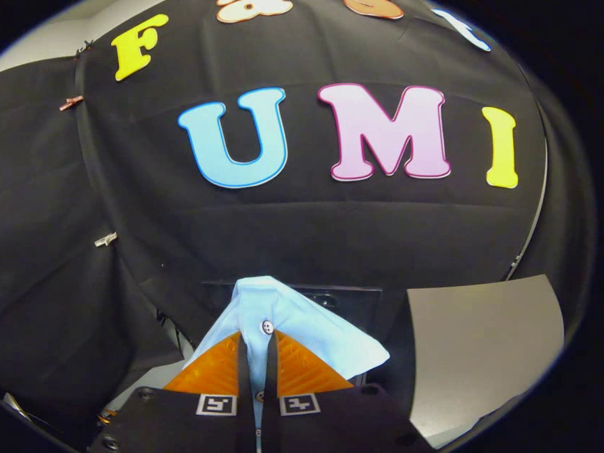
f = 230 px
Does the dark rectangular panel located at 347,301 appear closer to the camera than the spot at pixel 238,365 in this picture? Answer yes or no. No
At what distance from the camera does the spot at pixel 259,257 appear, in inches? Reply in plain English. Somewhere near 31.1 in.
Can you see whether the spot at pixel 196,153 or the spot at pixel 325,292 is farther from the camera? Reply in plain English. It would be the spot at pixel 196,153.
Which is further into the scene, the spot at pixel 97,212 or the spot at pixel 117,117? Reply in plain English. It's the spot at pixel 97,212.
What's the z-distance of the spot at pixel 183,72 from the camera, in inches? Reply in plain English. Roughly 19.3 in.
